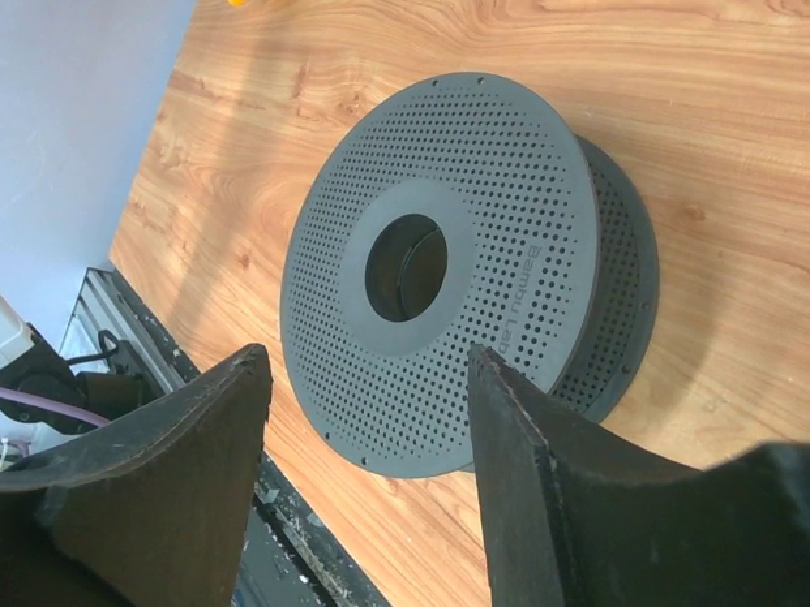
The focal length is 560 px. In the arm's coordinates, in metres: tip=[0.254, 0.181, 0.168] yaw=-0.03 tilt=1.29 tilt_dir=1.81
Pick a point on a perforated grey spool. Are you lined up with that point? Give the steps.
Perforated grey spool: pixel (515, 177)
Spot straight below the gripper: (605, 403)
Gap right in the picture ≈ 0.001 m
Gap up in the picture ≈ 0.089 m
Picture right, in the arm's axes = (cos(yaw), sin(yaw)) = (cos(-0.03), sin(-0.03)) = (1.000, -0.030)
Picture up, in the arm's axes = (-sin(yaw), cos(yaw)) = (0.030, 1.000)
Move = gap right · picture right + gap up · picture up = 0.001 · (1.000, -0.030) + 0.089 · (0.030, 1.000) = (0.004, 0.089) m
Target = tip + move = (0.254, 0.181) + (0.004, 0.089) = (0.258, 0.270) m
Distance to move = √(0.004² + 0.089²) = 0.089 m
Lined up (within 0.02 m)? 0.089 ≥ 0.02, so no
